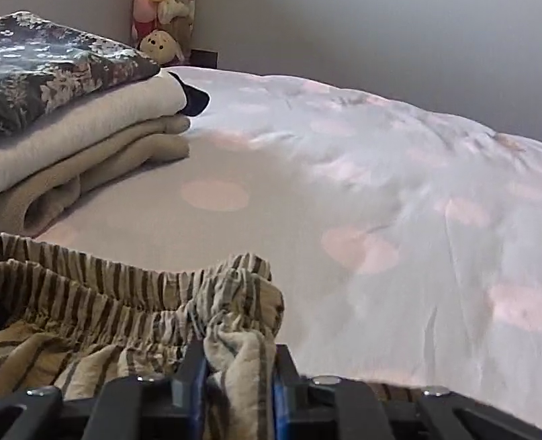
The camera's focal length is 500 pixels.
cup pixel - not in frame
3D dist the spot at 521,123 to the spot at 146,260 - 1617 mm
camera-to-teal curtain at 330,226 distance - not in the image
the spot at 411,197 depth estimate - 552 mm
